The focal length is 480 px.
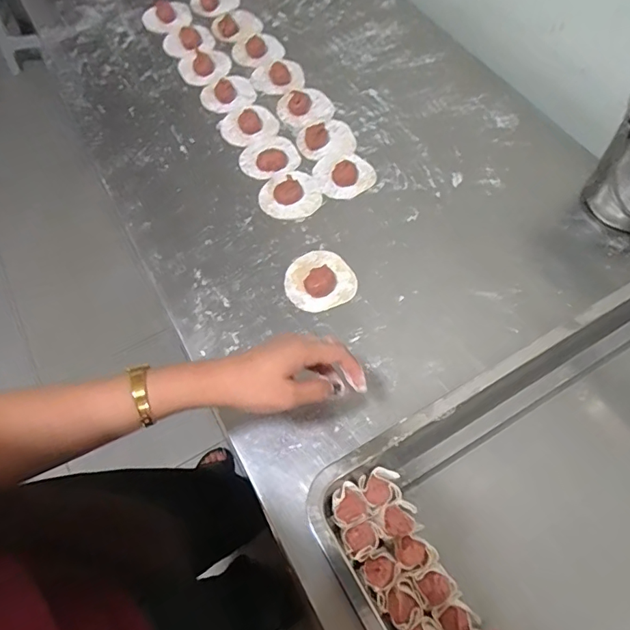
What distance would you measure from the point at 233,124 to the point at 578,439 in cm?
60.9

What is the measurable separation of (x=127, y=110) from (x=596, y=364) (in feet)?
2.409

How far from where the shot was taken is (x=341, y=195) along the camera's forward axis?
0.638m

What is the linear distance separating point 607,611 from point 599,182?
1.554ft

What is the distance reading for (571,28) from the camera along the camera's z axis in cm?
65.0

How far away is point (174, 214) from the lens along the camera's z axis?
2.110 feet

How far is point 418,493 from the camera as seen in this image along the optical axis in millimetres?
460

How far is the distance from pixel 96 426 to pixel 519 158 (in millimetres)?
614

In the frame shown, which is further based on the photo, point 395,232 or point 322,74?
point 322,74

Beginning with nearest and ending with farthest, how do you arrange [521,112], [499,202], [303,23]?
[499,202] < [521,112] < [303,23]

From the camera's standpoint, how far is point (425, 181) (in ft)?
2.113

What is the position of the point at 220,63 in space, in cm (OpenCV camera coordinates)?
(-15.1, -40.1, 76.0)

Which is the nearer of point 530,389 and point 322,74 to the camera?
point 530,389

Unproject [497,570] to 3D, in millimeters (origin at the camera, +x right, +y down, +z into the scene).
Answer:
(171, 239, 447)

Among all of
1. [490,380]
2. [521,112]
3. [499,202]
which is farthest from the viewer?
[521,112]

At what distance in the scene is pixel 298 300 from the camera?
0.567m

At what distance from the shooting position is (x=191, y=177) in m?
0.666

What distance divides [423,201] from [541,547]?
0.418 metres

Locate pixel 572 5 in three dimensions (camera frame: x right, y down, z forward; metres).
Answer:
(0.347, -0.417, 0.641)

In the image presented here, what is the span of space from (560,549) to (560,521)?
25mm

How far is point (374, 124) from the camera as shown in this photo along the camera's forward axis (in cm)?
69.4

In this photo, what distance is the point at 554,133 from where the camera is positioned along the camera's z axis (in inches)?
27.02

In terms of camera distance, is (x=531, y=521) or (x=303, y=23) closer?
(x=531, y=521)
